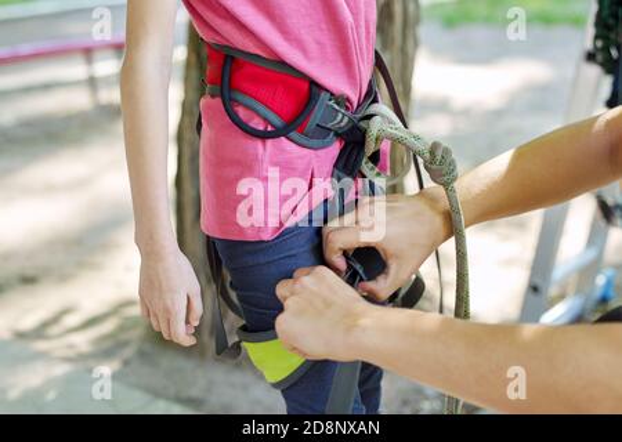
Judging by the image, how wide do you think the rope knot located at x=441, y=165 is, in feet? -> In reality, the rope knot located at x=441, y=165 is 0.1 ft wide.
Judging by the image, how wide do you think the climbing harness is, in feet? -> In reality, the climbing harness is 0.9 ft wide.
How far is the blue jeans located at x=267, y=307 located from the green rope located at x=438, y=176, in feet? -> The vector from the blue jeans located at x=267, y=307 to the green rope located at x=438, y=176 has a length of 0.8 ft.
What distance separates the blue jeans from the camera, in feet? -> Measured from the camera, the blue jeans is 4.6 ft away.
